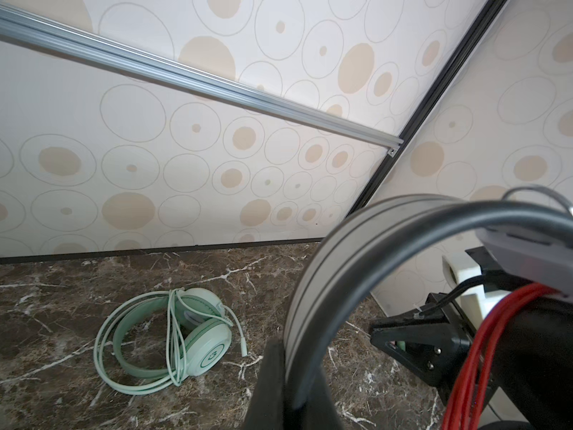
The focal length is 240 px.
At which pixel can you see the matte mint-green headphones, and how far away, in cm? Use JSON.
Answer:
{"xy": [205, 335], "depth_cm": 43.5}

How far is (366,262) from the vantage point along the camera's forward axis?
0.063 metres

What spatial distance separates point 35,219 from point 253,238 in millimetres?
525

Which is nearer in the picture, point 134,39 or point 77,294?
point 134,39

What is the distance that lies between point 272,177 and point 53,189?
1.555 ft

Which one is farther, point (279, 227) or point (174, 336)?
point (279, 227)

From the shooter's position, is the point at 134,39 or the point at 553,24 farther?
the point at 553,24

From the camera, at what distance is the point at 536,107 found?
565 millimetres

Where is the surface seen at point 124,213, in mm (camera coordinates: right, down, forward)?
(-379, -4, 569)

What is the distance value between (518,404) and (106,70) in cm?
59.2

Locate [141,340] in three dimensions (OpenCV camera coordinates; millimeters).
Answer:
(-286, 232, 477)

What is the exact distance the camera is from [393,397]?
0.600 metres

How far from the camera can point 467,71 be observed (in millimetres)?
677

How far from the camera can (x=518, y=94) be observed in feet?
1.940

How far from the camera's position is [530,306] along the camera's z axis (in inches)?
5.01

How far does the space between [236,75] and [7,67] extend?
1.093 ft

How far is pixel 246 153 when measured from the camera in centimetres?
61.2

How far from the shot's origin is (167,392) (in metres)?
0.436

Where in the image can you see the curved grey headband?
[319,283]
